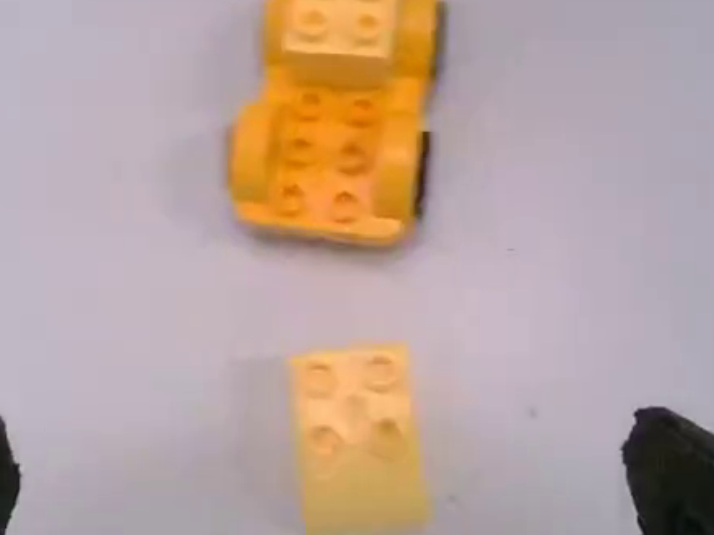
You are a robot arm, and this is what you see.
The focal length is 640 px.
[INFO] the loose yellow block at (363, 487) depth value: 16 cm.
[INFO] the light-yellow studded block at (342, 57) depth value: 18 cm.
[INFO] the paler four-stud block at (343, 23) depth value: 19 cm.
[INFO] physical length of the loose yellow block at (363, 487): 5 cm.
